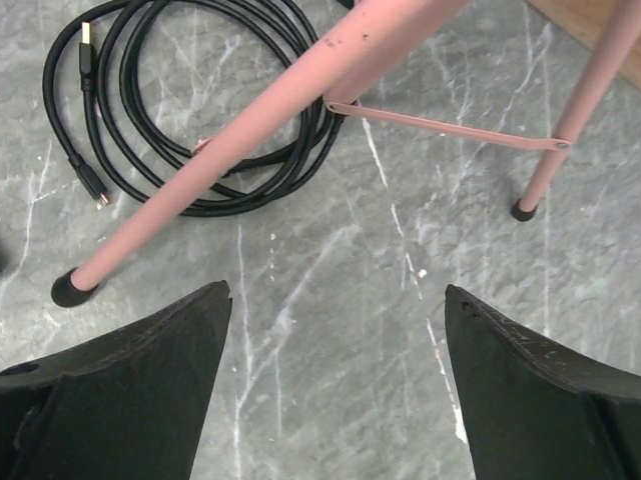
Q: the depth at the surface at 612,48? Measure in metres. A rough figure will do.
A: 0.17 m
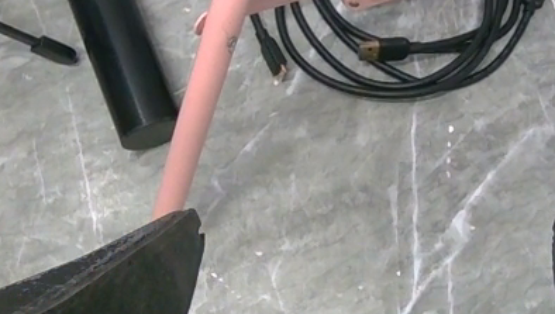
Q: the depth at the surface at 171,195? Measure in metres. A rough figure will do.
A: 0.29 m
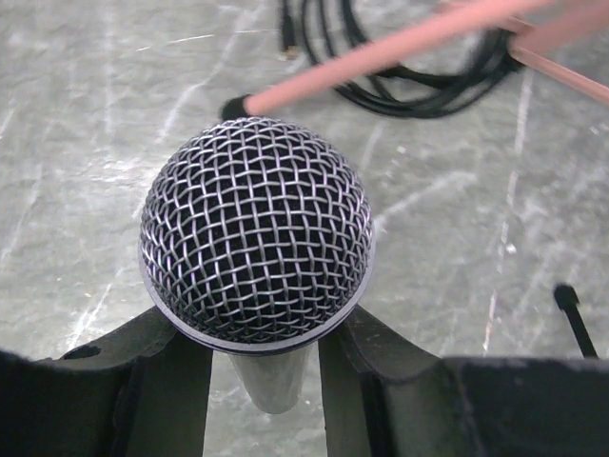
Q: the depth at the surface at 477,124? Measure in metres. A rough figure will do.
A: 0.33 m
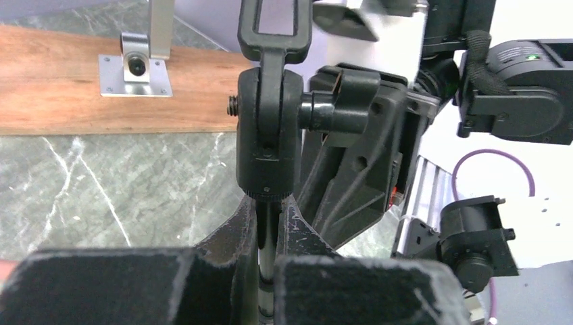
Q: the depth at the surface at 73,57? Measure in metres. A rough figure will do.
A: 0.44 m
